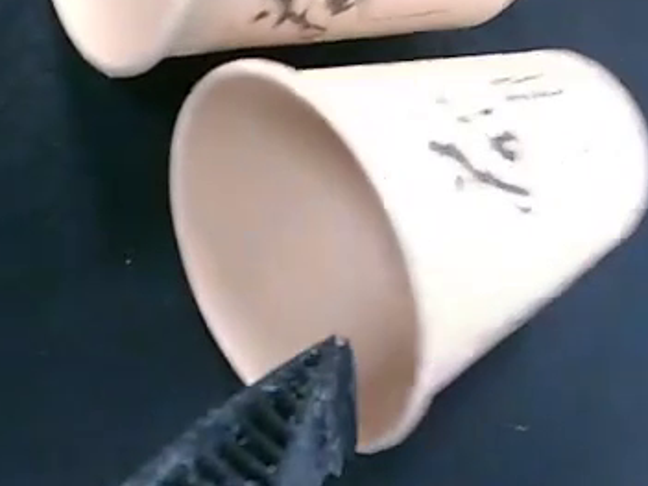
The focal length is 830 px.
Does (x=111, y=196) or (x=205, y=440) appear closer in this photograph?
(x=205, y=440)

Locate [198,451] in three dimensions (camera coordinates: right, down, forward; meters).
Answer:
(-0.016, 0.027, 0.108)

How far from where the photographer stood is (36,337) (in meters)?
0.18

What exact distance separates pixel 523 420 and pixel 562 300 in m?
0.04

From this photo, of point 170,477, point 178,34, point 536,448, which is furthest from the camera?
point 536,448

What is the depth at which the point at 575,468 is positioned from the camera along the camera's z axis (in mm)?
250

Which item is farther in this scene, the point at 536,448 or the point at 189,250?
the point at 536,448

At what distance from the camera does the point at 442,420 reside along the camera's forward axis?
227 mm

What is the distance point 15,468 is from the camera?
0.18 m

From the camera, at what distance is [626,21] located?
0.27 m

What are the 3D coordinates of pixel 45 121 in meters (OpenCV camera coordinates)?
(-0.058, -0.025, 0.186)

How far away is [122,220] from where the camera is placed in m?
0.19

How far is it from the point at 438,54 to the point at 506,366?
9.1 cm

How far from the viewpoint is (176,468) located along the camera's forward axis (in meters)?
0.10

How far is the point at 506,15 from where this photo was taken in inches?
9.60

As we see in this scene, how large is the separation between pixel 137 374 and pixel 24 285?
0.03 m
